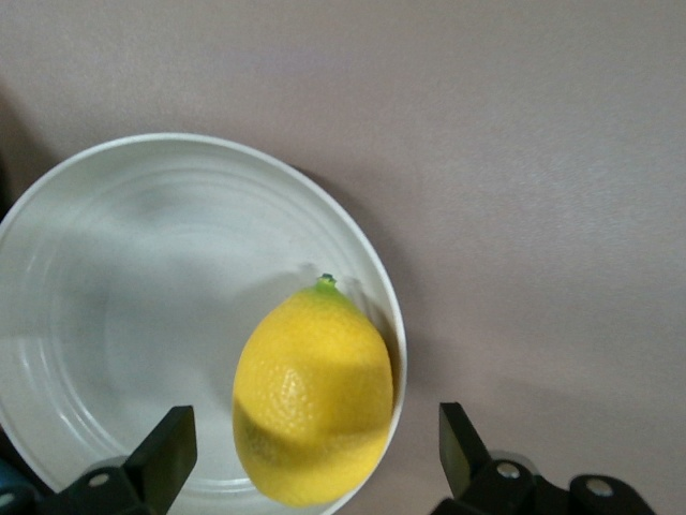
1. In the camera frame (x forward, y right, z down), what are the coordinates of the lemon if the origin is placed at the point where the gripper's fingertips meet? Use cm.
(-1.9, 0.0, -0.8)
